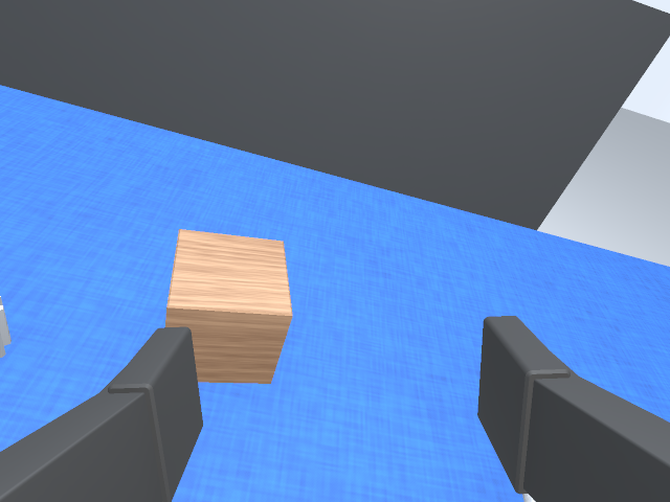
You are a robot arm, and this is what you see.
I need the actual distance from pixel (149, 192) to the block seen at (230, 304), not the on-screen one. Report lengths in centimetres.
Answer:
~13.2 centimetres
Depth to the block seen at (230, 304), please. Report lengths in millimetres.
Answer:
151 millimetres.
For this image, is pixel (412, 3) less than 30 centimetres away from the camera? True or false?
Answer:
false
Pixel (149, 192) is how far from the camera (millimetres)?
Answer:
Pixel (149, 192) sits about 252 millimetres away.
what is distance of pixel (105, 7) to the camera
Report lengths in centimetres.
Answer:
Maybe 57.7 centimetres.
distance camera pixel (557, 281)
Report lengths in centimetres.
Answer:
Around 30.0 centimetres.
